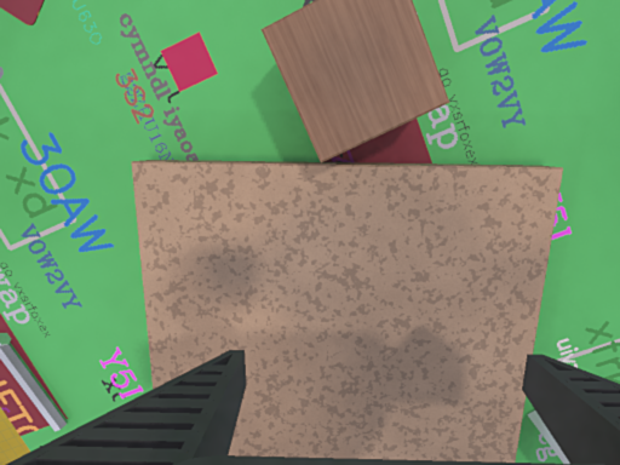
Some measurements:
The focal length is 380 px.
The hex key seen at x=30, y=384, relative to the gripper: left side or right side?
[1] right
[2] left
[2]

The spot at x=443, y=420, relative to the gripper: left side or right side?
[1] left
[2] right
[2]

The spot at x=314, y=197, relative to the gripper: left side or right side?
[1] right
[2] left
[2]

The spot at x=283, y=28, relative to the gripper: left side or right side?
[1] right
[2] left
[2]

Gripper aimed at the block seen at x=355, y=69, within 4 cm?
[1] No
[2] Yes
[1]

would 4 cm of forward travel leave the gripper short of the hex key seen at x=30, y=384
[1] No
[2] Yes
[2]

